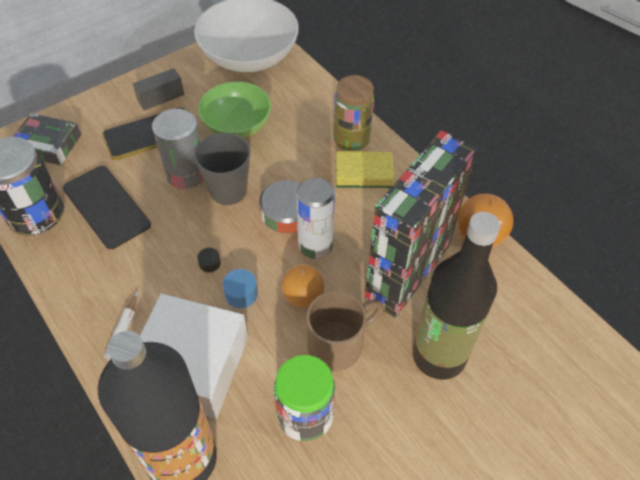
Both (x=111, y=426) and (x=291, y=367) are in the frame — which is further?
(x=111, y=426)

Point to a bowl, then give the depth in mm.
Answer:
[246, 34], 1312 mm

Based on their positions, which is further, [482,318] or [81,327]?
[81,327]

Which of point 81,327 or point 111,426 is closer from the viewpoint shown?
point 111,426

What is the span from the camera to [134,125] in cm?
116.4

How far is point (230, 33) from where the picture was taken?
4.279ft

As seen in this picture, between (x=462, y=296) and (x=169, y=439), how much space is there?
34.5 cm

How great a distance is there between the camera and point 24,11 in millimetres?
1174

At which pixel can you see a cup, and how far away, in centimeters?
[224, 160], 107.8 centimeters

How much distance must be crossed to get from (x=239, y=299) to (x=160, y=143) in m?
0.270

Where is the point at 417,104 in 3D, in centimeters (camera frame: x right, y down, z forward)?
(31.3, -43.5, 215.3)

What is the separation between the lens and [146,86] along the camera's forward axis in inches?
46.11

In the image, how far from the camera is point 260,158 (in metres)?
1.133

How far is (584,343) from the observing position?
3.074 feet

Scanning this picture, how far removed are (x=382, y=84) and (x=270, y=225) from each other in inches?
51.19

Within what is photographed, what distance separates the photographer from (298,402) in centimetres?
77.0

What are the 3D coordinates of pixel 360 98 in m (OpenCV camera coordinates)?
(0.063, -0.221, 1.048)

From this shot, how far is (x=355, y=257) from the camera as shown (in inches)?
40.07

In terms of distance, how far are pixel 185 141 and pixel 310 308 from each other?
331 millimetres
